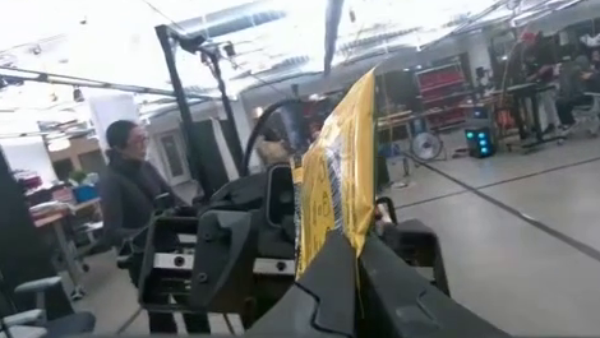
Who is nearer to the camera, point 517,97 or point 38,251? Point 38,251, I think.
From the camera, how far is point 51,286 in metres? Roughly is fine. Around 2.6 m.
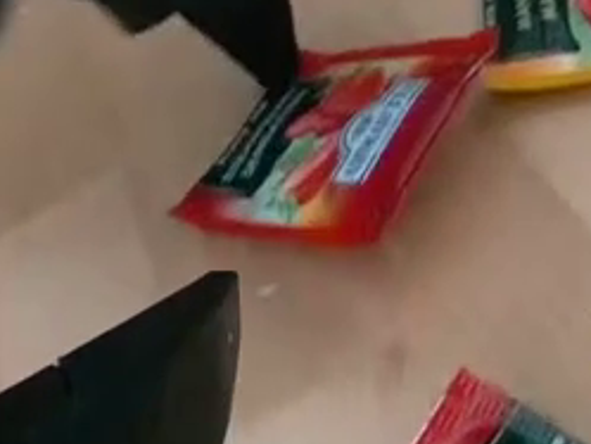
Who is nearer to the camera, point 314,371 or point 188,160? Point 314,371, I think.
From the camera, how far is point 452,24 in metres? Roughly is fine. Around 0.2 m.
